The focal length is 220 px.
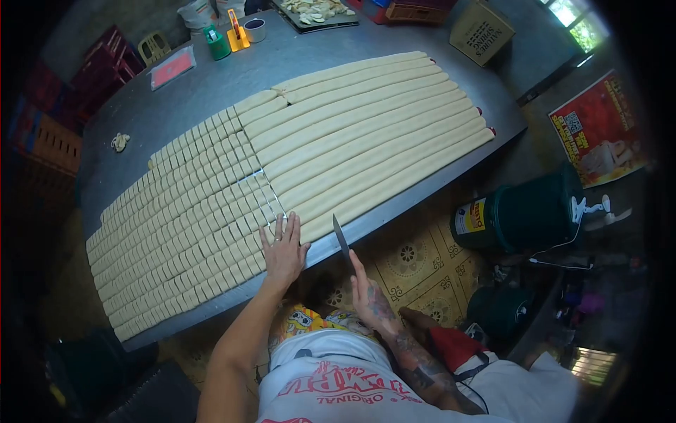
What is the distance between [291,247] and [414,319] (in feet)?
3.187

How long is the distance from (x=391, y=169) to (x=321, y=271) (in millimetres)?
847

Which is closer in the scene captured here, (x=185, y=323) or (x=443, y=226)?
(x=185, y=323)

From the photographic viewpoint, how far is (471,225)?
118.6 centimetres

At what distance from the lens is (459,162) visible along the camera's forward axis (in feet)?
2.219

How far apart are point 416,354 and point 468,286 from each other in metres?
1.386

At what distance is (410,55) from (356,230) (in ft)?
2.709

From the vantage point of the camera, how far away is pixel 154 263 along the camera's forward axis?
493mm

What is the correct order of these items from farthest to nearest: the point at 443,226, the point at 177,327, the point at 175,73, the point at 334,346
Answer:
the point at 443,226
the point at 175,73
the point at 177,327
the point at 334,346

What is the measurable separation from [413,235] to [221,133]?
4.378 feet

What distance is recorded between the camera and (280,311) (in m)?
0.637

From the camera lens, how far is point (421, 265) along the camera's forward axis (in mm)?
1406

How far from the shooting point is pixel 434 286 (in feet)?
4.532

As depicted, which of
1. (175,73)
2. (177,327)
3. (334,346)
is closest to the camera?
(334,346)

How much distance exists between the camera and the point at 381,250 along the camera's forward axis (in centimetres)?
141.6

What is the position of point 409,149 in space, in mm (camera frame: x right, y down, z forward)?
(263, -214, 646)

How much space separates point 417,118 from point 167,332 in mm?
1127

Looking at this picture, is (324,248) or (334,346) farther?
(324,248)

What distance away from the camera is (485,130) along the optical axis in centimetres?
70.6

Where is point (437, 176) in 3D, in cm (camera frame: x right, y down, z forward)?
(36.6, -12.9, 66.1)

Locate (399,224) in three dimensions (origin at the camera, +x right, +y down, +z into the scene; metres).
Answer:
(0.489, 0.063, 1.437)

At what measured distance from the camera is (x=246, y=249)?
550mm
